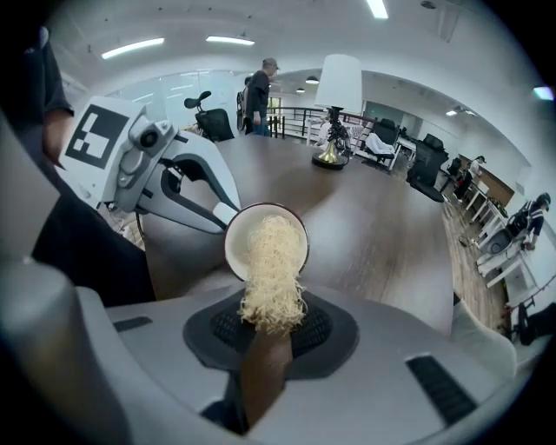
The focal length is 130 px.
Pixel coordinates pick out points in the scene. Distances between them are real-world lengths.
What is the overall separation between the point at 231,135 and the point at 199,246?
1532 millimetres

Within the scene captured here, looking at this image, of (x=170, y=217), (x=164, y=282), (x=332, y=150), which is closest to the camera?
(x=170, y=217)

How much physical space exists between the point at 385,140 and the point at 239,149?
314.4 cm

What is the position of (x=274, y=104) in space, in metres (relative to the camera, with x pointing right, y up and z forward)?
(-0.075, 4.691, 4.361)

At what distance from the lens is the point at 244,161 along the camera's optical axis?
0.494 m

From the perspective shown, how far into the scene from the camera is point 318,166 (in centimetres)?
46.4

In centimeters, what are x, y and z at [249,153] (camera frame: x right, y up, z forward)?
(-12.6, 30.8, 56.8)

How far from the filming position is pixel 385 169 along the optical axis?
240.4 centimetres

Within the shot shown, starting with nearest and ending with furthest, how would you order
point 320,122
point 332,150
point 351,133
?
point 332,150 < point 351,133 < point 320,122

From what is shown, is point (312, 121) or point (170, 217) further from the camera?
point (312, 121)

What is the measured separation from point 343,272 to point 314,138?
4.198 m

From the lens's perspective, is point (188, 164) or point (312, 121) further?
point (312, 121)

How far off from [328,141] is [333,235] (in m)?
0.381

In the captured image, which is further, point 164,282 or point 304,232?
point 164,282

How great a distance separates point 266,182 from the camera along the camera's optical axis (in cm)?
37.4

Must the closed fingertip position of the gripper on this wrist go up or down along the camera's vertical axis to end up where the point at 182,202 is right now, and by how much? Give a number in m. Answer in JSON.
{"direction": "up", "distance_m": 0.069}

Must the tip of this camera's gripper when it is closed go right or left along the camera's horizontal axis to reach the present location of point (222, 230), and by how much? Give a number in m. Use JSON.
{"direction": "left", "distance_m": 0.049}

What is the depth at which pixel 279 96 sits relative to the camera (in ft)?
13.437

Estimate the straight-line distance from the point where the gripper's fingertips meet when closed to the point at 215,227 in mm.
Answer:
72

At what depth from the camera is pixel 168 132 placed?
0.094 meters

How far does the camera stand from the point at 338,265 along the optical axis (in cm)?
19.4

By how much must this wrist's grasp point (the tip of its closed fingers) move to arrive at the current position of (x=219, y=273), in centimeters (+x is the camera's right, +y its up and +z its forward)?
(-8.1, -3.0, 7.7)

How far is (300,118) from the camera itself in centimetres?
385.0

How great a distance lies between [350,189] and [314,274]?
29.3 cm

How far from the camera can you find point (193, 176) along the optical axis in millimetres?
149

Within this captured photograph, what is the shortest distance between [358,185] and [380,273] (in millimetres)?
291

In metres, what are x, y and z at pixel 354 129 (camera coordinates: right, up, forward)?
(1.505, 1.741, 2.045)
